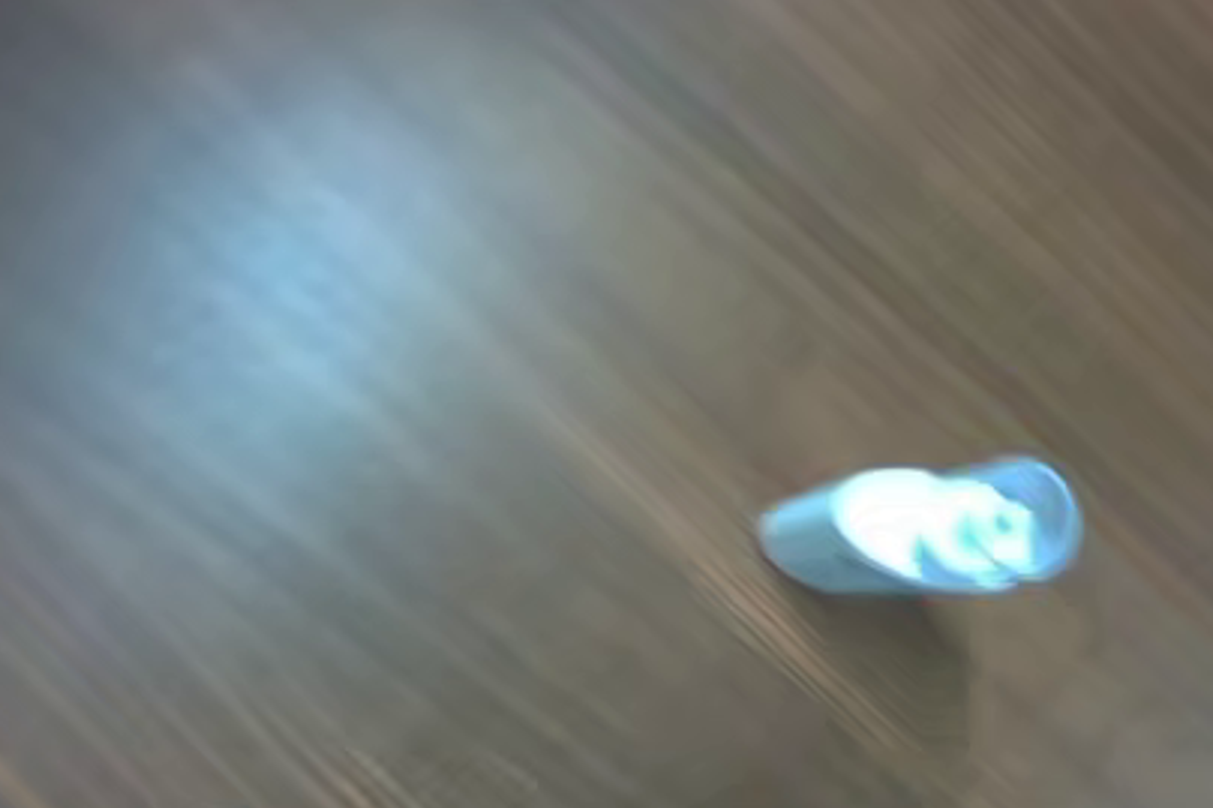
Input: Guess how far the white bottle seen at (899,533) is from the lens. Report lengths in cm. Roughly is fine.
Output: 28 centimeters
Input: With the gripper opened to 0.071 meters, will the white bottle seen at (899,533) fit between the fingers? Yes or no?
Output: yes
